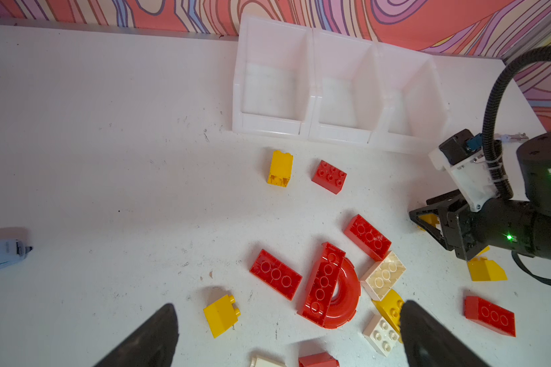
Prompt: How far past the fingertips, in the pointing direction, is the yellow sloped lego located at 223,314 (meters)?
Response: 0.108

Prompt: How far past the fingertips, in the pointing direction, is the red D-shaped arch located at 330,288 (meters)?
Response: 0.150

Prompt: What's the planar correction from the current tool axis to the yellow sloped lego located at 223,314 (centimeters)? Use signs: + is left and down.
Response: 7.2, 14.8

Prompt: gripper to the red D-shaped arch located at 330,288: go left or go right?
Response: right

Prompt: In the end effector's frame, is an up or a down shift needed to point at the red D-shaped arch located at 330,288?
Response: down

